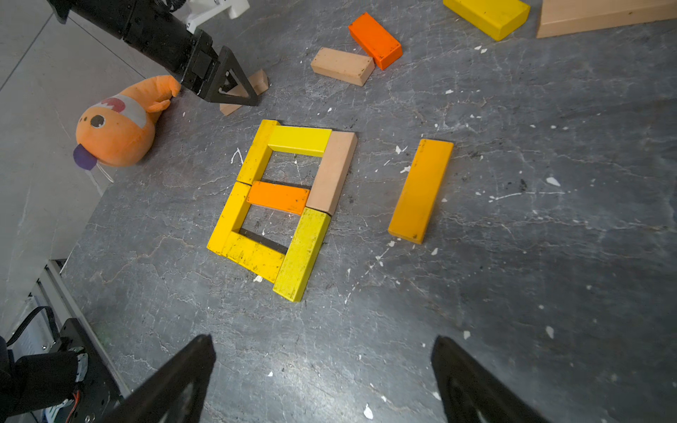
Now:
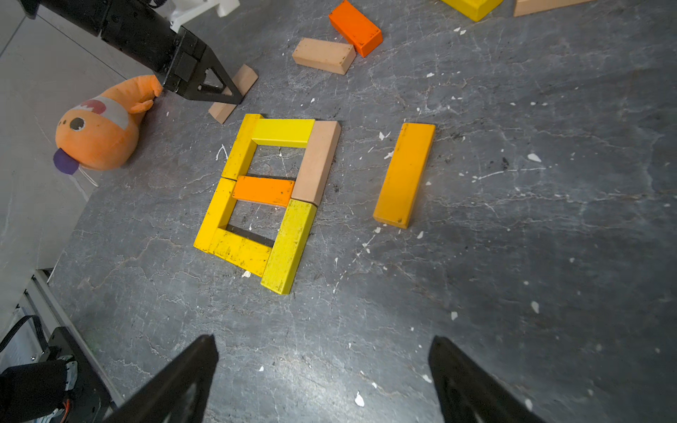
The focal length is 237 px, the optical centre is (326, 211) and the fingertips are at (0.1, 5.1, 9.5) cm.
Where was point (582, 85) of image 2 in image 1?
[605, 111]
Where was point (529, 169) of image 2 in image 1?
[548, 193]
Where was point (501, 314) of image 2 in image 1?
[515, 336]
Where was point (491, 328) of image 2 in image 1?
[504, 350]
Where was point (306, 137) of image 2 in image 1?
[322, 146]
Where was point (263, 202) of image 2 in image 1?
[278, 208]
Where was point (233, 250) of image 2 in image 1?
[246, 254]
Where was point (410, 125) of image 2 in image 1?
[428, 141]
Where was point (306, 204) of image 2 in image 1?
[321, 214]
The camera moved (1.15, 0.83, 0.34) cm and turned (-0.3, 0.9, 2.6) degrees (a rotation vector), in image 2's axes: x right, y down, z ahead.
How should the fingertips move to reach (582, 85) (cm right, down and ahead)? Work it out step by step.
In image 1: (605, 111)
Lens distortion: small, but non-square pixels can throw off triangulation
Depth ≈ 18.9 cm
Right of the camera ≈ 20.5 cm
Down from the camera ≈ -9.4 cm
Offset = (right, down, depth) − fingertips = (20.5, -9.4, 18.9) − (0.1, 5.1, 9.5) = (20.4, -14.5, 9.4) cm
Would the fingertips close on that exact spot? no
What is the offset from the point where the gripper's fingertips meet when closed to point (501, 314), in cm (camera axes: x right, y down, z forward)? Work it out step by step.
In image 1: (515, 336)
Lens distortion: small
With the camera's turn undone = (515, 336) rotated by (0.3, -0.9, -2.6) degrees = (514, 324)
Parallax in x = 514 − 501 = 13 px
Pixels from centre = 514 − 326 = 188 px
Depth = (focal length × move right − pixels from centre × move ahead) ÷ parallax = (237 × 1.15 − 188 × 0.34) ÷ 13 = (272.55 − 63.92) ÷ 13 = 208.63 ÷ 13 = 16.0 cm
Right of the camera ≈ 11.9 cm
Down from the camera ≈ 6.5 cm
Offset = (right, down, depth) − fingertips = (11.9, 6.5, 16.0) − (0.1, 5.1, 9.5) = (11.8, 1.4, 6.5) cm
Would the fingertips close on that exact spot? no
